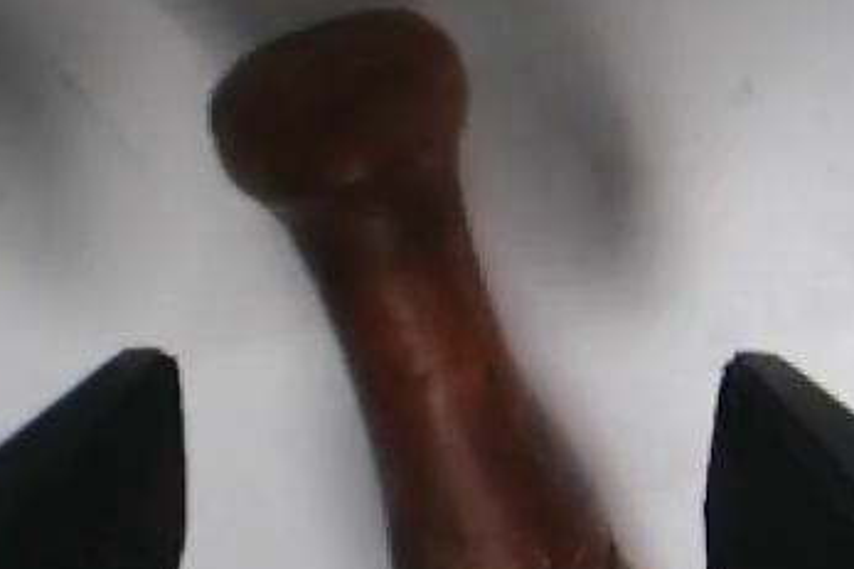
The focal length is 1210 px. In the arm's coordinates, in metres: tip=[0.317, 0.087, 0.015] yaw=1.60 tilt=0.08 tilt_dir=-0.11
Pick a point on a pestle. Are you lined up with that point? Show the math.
Pestle: at (449, 459)
Spot straight below the gripper: (446, 479)
Offset right in the image ≈ 0.000 m
Offset up in the image ≈ 0.002 m
Image right, in the arm's axes = (cos(yaw), sin(yaw)) = (cos(1.60), sin(1.60)) = (-0.029, 1.000)
Image up, in the arm's axes = (-sin(yaw), cos(yaw)) = (-1.000, -0.029)
Move = offset right * image right + offset up * image up = 0.000 * (-0.029, 1.000) + 0.002 * (-1.000, -0.029) = (-0.002, 0.000) m
Target = tip + move = (0.317, 0.087) + (-0.002, 0.000) = (0.315, 0.087) m
Length of the move = sqrt((-0.002)^2 + 0.000^2) = 0.002 m
Lined up (within 0.02 m)? 0.002 < 0.02, so yes
